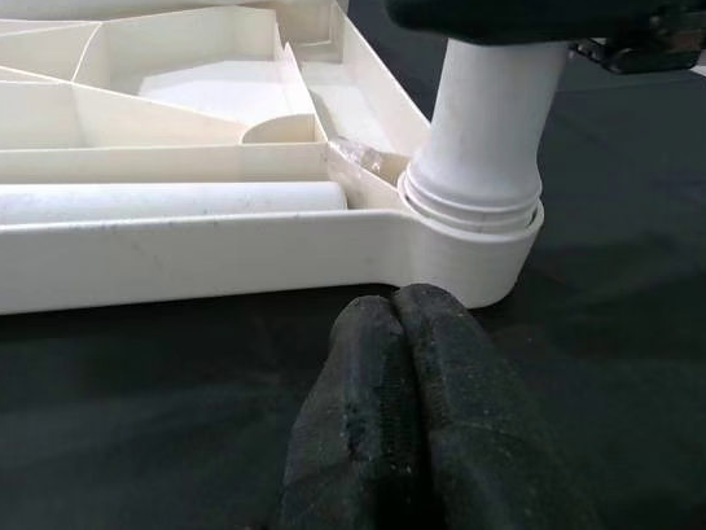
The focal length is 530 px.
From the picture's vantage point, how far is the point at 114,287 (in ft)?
0.510

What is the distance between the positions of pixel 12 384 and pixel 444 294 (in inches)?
4.95

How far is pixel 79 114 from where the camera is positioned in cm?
20.4

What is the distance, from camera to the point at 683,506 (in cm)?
13.2

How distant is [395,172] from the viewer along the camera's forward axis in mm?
176

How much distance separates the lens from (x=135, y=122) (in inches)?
7.94

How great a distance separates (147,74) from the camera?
29.2cm

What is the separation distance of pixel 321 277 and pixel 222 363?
40mm

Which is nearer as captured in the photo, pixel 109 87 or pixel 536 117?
pixel 536 117

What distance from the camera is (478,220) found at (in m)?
0.153

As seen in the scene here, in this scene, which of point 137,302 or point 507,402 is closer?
point 507,402

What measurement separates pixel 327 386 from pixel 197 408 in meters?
0.084

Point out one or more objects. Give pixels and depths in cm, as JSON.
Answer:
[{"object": "socket", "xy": [476, 236], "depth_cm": 15.4}]

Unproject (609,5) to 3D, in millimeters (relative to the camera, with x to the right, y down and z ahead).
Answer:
(50, -50, 100)

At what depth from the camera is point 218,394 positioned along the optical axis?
14.6cm

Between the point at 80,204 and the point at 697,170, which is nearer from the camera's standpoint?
the point at 80,204

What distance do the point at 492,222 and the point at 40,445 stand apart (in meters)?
0.134

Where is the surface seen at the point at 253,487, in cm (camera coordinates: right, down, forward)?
(-2.4, 5.4, 12.8)
